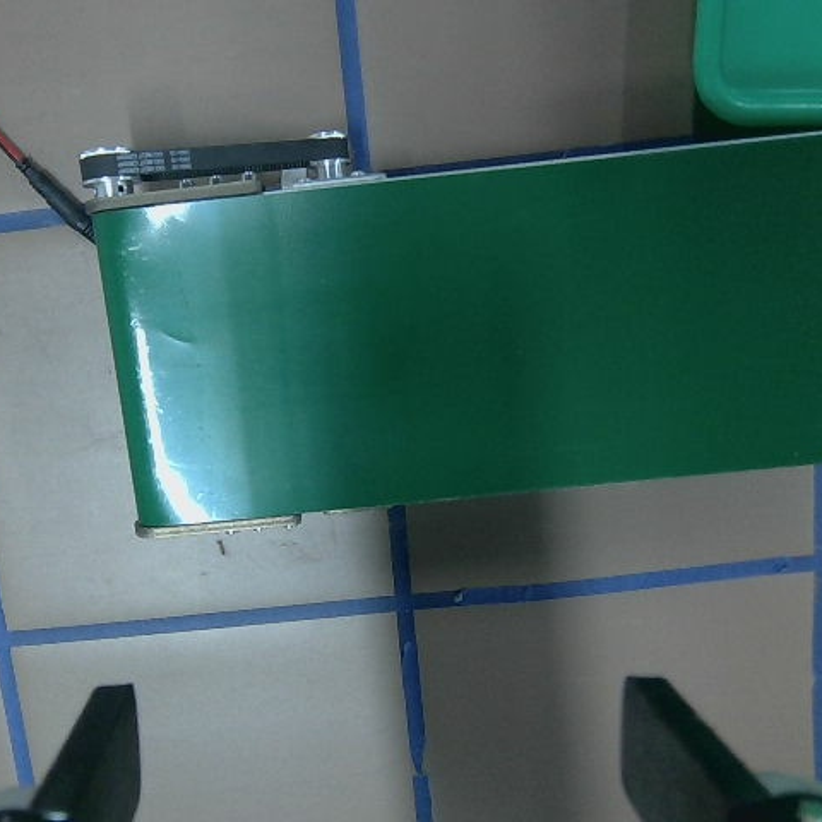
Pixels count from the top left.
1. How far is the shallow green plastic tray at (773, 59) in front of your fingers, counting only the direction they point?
27.0cm
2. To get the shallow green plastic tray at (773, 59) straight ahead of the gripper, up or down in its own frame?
up
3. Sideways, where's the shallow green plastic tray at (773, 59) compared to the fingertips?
right: 22.1cm
